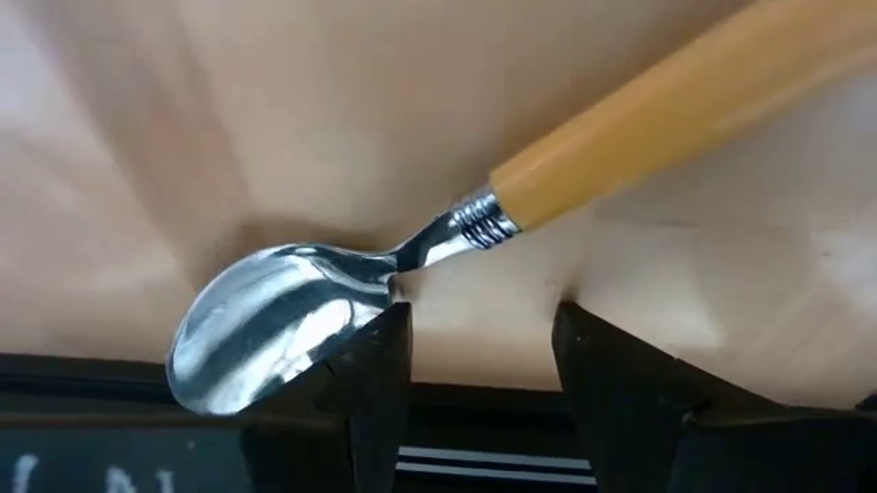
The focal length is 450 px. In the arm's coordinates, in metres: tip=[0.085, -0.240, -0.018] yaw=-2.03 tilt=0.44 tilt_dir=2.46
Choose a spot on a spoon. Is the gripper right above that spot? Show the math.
Spoon: at (411, 248)
Spot straight below the gripper: (484, 295)
Error right in the picture: about -0.018 m
Error up in the picture: about 0.018 m
Picture right, in the arm's axes = (cos(yaw), sin(yaw)) = (cos(-2.03), sin(-2.03)) = (-0.443, -0.896)
Picture up, in the arm's axes = (-sin(yaw), cos(yaw)) = (0.896, -0.443)
Move = error right * picture right + error up * picture up = -0.018 * (-0.443, -0.896) + 0.018 * (0.896, -0.443) = (0.024, 0.008) m
Target = tip + move = (0.085, -0.240) + (0.024, 0.008) = (0.109, -0.232) m
Length of the move = sqrt(0.024^2 + 0.008^2) = 0.025 m
Lined up (within 0.02 m)? 0.025 >= 0.02, so no
